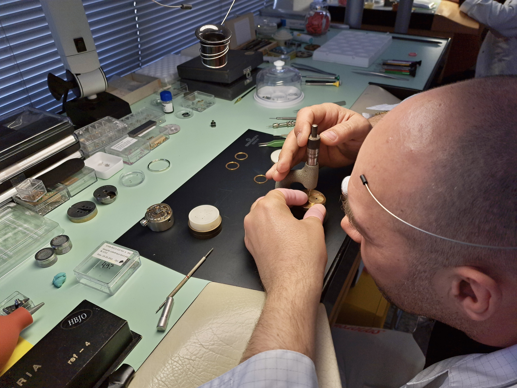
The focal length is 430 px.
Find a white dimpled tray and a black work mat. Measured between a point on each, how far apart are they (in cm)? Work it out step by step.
White dimpled tray: pixel (353, 48), depth ≈ 101.0 cm
Black work mat: pixel (230, 212), depth ≈ 54.8 cm
Offset across the image ≈ 45.2 cm
Depth offset = 101.0 - 54.8 = 46.2 cm
Total distance = sqrt(offset across the image^2 + depth offset^2) = sqrt(45.2^2 + 46.2^2) = 64.6 cm
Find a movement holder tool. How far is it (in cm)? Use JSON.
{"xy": [309, 166], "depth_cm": 53.3}
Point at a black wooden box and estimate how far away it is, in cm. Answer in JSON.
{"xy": [225, 72], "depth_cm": 80.2}
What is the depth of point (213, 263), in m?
0.487
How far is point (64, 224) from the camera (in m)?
0.541
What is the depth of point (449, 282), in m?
0.376
